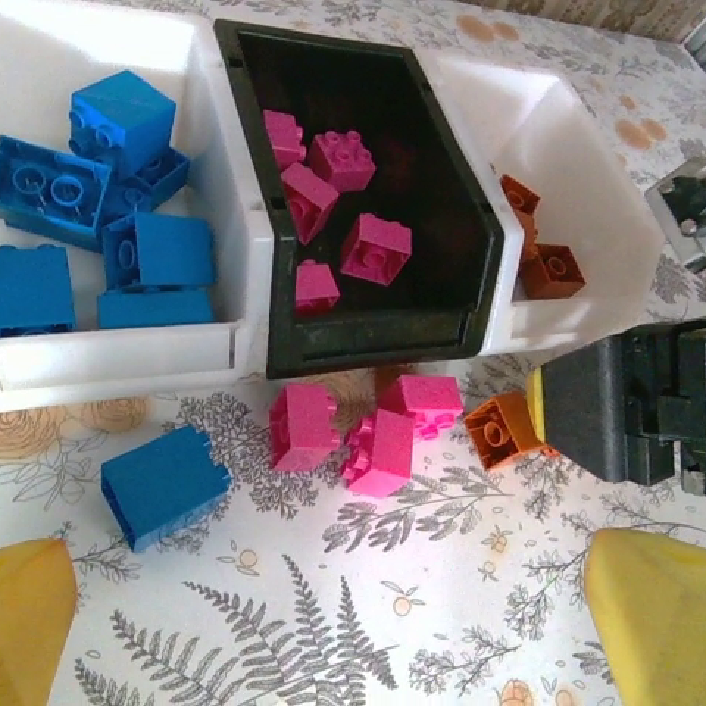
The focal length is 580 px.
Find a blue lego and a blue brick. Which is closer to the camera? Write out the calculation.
Blue lego: at (30, 302), depth ≈ 23.3 cm
Blue brick: at (122, 118), depth ≈ 26.5 cm
Comparison: 23.3 < 26.5
Closer to the camera: blue lego
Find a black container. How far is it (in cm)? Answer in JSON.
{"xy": [337, 84], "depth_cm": 33.3}
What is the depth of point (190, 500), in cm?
21.9
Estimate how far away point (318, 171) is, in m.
0.36
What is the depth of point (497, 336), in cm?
30.2
